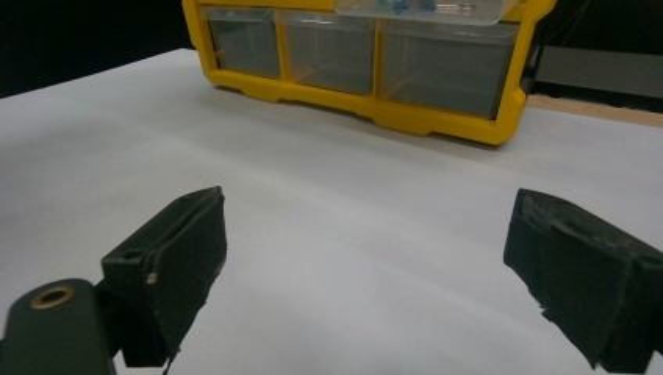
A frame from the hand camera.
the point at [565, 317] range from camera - 7.6 centimetres
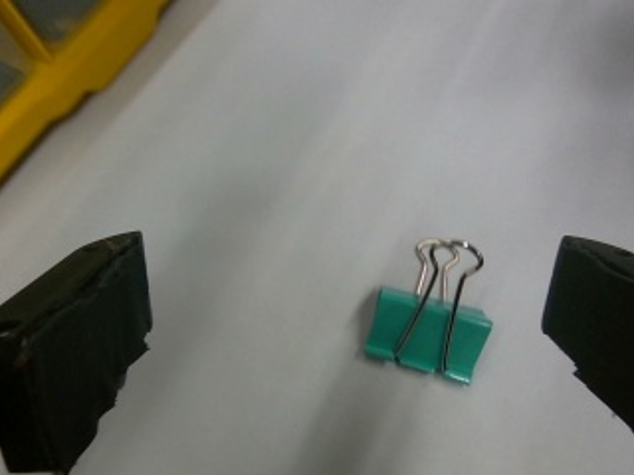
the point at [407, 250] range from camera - 18.9 centimetres
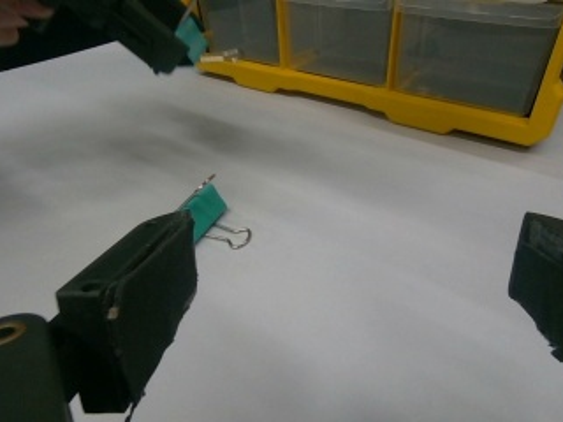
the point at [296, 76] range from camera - 38.9 centimetres
